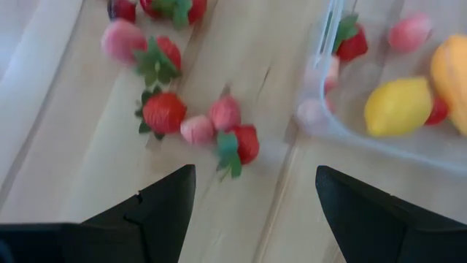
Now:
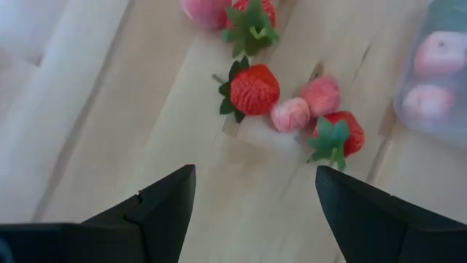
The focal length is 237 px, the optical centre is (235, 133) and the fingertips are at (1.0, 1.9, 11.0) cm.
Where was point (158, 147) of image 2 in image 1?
[93, 163]
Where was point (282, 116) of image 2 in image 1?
[186, 133]
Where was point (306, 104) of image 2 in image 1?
[207, 121]
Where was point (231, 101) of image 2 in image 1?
[146, 122]
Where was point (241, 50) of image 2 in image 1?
[154, 80]
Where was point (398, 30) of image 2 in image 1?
[292, 55]
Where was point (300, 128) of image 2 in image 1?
[206, 141]
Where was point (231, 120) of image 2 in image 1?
[153, 137]
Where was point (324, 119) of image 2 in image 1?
[222, 133]
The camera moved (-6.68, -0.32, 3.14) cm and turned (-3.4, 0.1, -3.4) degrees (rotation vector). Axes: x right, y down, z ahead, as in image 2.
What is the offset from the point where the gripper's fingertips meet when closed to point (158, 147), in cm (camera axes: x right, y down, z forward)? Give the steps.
Same point in image 1: (93, 163)
Lens distortion: small
With the camera's turn undone = (93, 163) rotated by (3.4, -0.1, 3.4) degrees = (92, 140)
Shift in x = 92 - 158 = -66 px
Pixels from centre = 92 - 235 = -143 px
Depth = (focal length × move right - pixels from centre × move ahead) / shift = (237 × (-6.68) - (-143) × 3.14) / (-66) = (-1583.16 - (-449.02)) / (-66) = -1134.14 / (-66) = 17.2 cm
Right of the camera = (x - centre x) × depth / focal length = (158 - 235) × 17.2 / 237 = -5.6 cm
Down from the camera = (y - centre y) × depth / focal length = (147 - 133) × 17.2 / 237 = 1.0 cm
From the fingertips = (right, down, depth) - fingertips = (-5.6, 1.0, 17.2) - (1.0, 1.9, 11.0) = (-6.6, -0.9, 6.2) cm
If I closed now, would that point be between the fingertips? no
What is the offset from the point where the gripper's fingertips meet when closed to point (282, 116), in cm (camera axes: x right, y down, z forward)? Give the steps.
Same point in image 1: (186, 133)
Lens distortion: small
With the camera's turn undone = (186, 133) rotated by (3.4, -0.1, 3.4) degrees = (186, 116)
Shift in x = 186 - 282 = -96 px
Pixels from centre = 186 - 235 = -49 px
Depth = (focal length × move right - pixels from centre × move ahead) / shift = (237 × (-6.68) - (-49) × 3.14) / (-96) = (-1583.16 - (-153.86)) / (-96) = -1429.3 / (-96) = 14.9 cm
Right of the camera = (x - centre x) × depth / focal length = (282 - 235) × 14.9 / 237 = 3.0 cm
Down from the camera = (y - centre y) × depth / focal length = (116 - 133) × 14.9 / 237 = -1.1 cm
From the fingertips = (right, down, depth) - fingertips = (3.0, -1.1, 14.9) - (1.0, 1.9, 11.0) = (2.0, -3.0, 3.9) cm
If I closed now, would that point be between the fingertips? no
